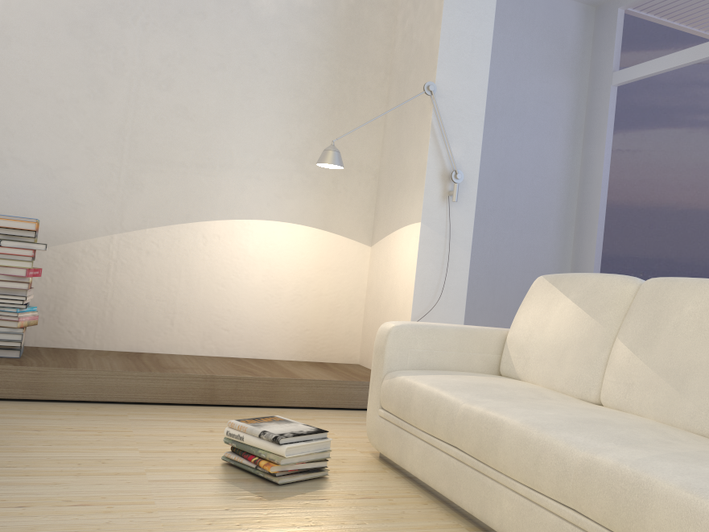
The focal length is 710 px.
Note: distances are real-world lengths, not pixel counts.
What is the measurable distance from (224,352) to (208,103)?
1.52 m

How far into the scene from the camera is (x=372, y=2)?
185 inches

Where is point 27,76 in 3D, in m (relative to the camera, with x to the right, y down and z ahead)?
(-1.80, -1.05, 3.98)

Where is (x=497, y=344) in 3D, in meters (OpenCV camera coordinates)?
(0.64, 0.35, 3.19)

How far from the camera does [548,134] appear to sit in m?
6.65

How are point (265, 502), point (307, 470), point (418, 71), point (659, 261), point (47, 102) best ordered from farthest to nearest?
point (659, 261) → point (418, 71) → point (47, 102) → point (307, 470) → point (265, 502)

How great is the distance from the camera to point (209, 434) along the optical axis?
3.11 metres

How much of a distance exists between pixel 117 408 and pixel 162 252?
3.70 ft

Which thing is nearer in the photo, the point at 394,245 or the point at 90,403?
the point at 90,403

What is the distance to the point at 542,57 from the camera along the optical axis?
21.7 ft

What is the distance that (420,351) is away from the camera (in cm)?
305

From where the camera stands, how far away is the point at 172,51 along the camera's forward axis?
4253 millimetres

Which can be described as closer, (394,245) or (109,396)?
(109,396)

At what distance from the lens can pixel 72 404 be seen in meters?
3.42

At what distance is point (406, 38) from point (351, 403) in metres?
2.33

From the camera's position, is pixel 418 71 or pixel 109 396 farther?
pixel 418 71

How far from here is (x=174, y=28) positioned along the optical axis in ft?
14.0

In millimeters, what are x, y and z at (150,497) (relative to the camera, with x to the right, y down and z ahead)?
(-626, 710, 2227)

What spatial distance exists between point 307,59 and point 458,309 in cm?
186

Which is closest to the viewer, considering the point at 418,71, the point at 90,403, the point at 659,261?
the point at 90,403

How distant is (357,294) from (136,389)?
1.66 meters

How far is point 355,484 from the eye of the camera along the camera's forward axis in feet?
8.44

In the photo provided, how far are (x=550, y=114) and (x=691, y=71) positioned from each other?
3902mm
